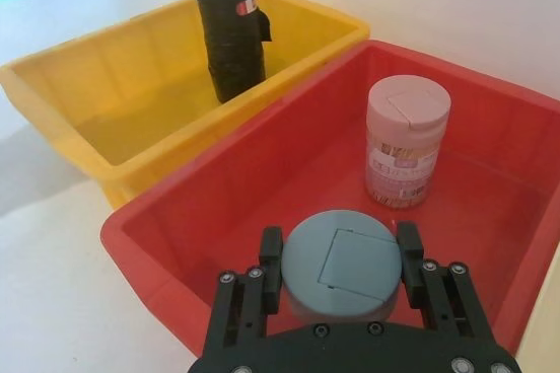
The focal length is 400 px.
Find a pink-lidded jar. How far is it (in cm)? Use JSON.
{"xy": [406, 140], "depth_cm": 23.4}
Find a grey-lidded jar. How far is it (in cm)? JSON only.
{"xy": [337, 265], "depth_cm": 16.1}
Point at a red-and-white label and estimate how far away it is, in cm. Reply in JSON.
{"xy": [245, 7], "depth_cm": 31.0}
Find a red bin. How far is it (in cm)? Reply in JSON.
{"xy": [193, 205], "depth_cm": 22.6}
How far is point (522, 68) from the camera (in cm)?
33.5
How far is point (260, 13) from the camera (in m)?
0.328
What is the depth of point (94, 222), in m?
0.281
